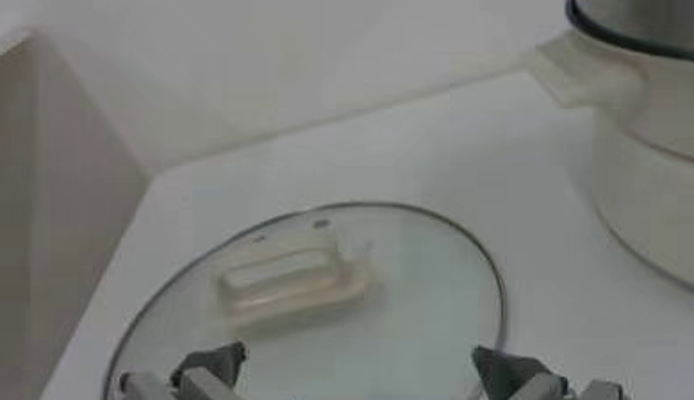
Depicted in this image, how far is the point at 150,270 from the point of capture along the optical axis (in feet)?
1.702

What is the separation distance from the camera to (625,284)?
35.9cm

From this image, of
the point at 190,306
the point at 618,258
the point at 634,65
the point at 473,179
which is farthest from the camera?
the point at 473,179

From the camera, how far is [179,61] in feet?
2.121

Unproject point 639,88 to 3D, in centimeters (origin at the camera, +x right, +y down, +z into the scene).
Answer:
(14.7, -5.6, 29.6)

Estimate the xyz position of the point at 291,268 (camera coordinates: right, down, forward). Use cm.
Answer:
(-3.6, 4.5, 38.0)

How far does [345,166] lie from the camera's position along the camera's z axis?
22.85 inches

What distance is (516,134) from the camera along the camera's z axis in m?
0.540

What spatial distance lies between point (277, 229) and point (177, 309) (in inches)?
4.23

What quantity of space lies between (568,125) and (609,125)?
0.184m

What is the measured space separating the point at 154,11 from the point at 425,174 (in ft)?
1.111

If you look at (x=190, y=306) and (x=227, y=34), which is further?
(x=227, y=34)

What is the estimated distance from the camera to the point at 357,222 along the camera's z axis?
485 mm

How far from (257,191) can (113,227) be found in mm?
271

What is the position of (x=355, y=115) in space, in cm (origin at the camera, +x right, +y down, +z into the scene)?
(1.0, -9.7, 67.7)

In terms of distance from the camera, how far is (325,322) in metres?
0.398

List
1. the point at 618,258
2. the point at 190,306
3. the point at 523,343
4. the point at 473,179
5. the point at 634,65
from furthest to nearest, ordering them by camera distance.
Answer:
the point at 473,179 > the point at 190,306 > the point at 618,258 > the point at 523,343 > the point at 634,65

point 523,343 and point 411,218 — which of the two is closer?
point 523,343

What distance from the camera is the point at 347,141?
2.053ft

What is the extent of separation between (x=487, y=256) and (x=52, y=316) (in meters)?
0.679

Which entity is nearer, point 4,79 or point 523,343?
point 523,343

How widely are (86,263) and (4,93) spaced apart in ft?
0.793

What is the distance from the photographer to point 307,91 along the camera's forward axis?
668 mm
